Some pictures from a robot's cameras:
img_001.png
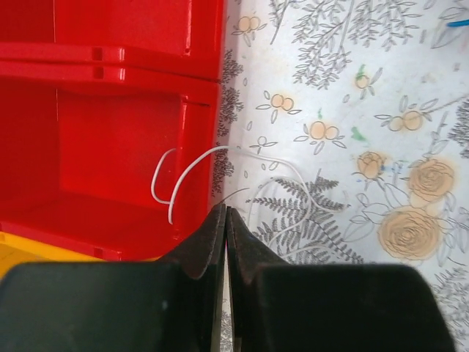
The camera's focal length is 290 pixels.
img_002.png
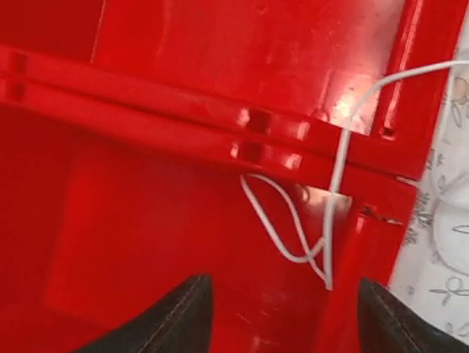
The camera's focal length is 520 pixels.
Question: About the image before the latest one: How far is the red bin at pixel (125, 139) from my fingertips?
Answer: The gap between the jaw tips and the red bin at pixel (125, 139) is about 14.7 cm.

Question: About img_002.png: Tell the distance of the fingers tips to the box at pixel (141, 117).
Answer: The gap from the gripper tips to the box at pixel (141, 117) is around 7.7 cm.

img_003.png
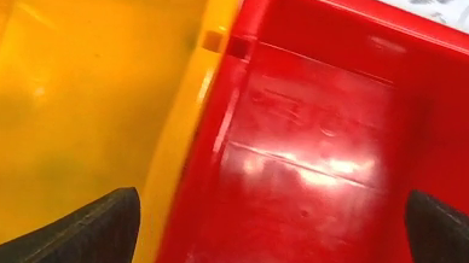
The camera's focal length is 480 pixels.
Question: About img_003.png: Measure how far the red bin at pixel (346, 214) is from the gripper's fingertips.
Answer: Distance from the claw tips to the red bin at pixel (346, 214) is estimated at 11.3 cm.

